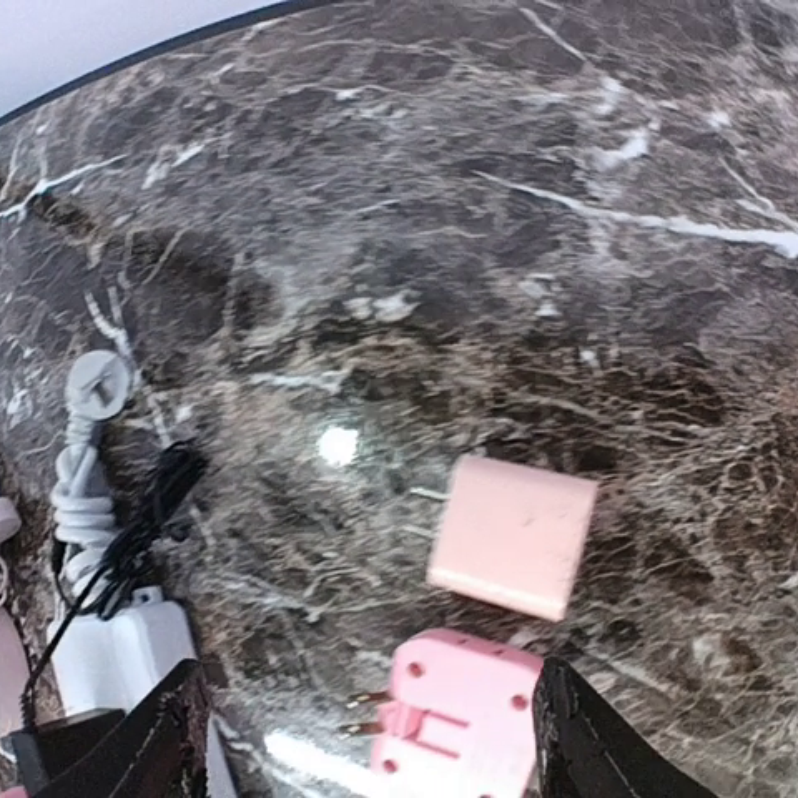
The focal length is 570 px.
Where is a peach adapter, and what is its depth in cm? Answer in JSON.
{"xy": [514, 524], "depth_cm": 15.5}
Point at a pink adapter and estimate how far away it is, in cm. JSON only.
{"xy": [456, 732], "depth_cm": 16.3}
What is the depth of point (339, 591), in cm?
20.5
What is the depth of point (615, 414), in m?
0.172
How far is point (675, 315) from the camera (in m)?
0.167
